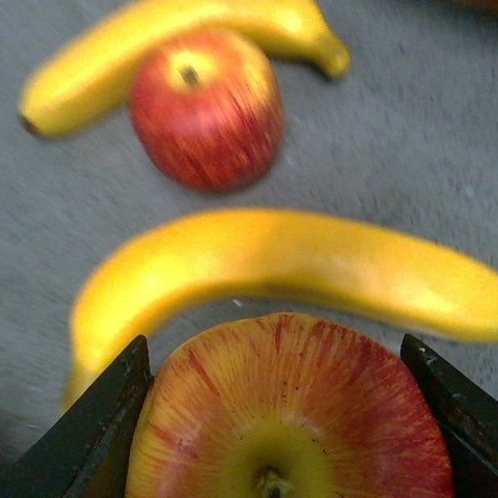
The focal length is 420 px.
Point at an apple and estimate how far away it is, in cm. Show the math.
Pixel: (281, 405)
Endpoints: (144, 405), (426, 405)
Size in the image = 426 − 144 = 282 px
True size ≈ 5.2 cm
Depth = focal length × true size ÷ size in the image = 420 × 5.2 ÷ 282 = 7.7 cm
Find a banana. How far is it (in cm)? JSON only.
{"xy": [380, 274], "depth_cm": 15.5}
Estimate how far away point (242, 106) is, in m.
0.169
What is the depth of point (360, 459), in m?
0.068
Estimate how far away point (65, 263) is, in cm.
22.3
